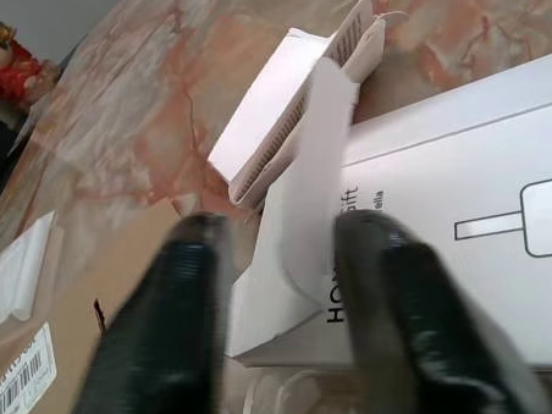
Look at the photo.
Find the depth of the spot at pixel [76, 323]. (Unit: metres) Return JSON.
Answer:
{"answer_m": 0.268}
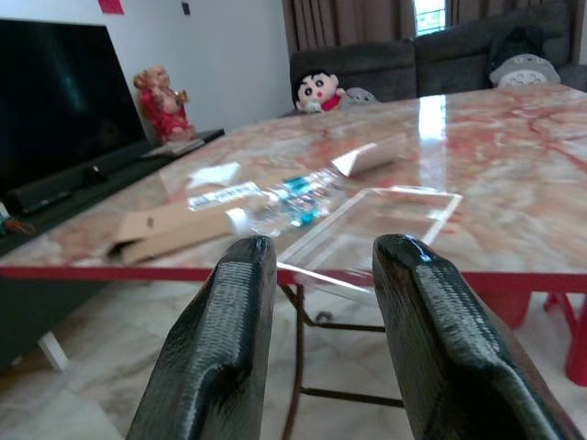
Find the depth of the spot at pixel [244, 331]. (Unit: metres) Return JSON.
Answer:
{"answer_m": 0.059}
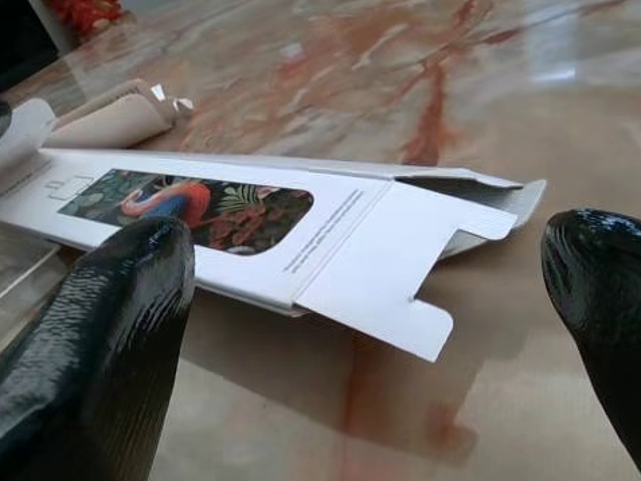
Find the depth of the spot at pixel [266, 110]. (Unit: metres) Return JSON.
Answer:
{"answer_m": 0.358}
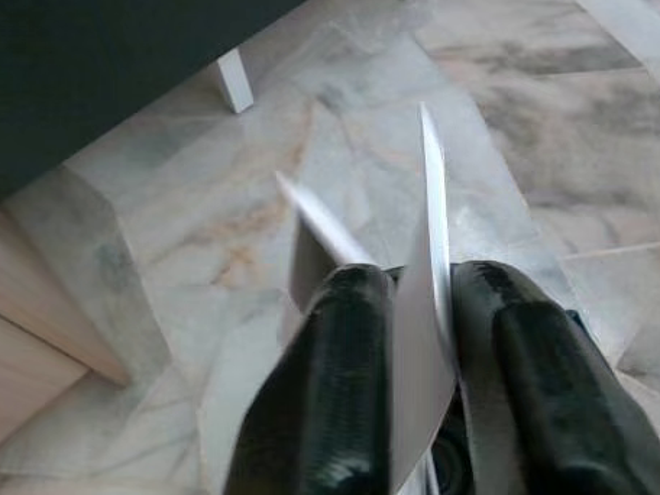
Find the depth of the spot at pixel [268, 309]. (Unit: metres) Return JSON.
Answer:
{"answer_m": 0.833}
